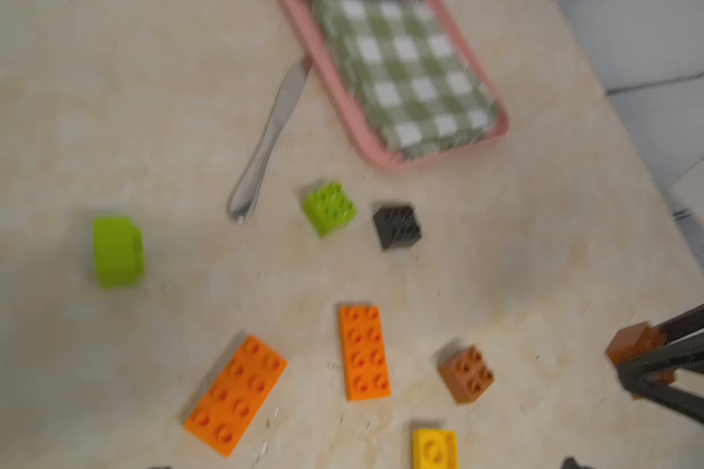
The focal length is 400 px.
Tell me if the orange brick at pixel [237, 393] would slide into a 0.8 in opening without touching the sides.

no

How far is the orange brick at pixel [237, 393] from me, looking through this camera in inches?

9.8 in

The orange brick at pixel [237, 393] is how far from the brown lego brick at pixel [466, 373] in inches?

6.7 in

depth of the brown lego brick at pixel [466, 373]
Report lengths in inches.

12.4 in

